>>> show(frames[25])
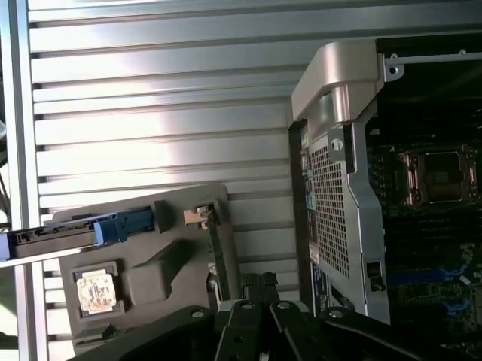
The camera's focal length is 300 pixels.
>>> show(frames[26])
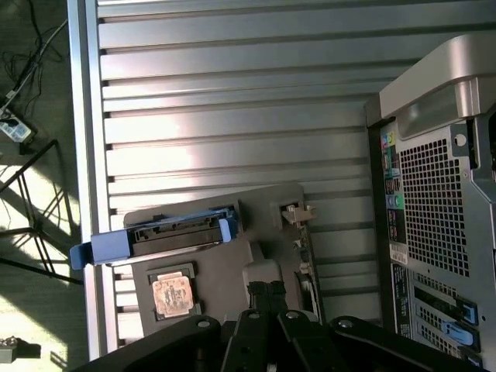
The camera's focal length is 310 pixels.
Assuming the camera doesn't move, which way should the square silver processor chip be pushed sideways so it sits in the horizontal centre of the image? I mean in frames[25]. right
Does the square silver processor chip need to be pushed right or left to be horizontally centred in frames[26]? right
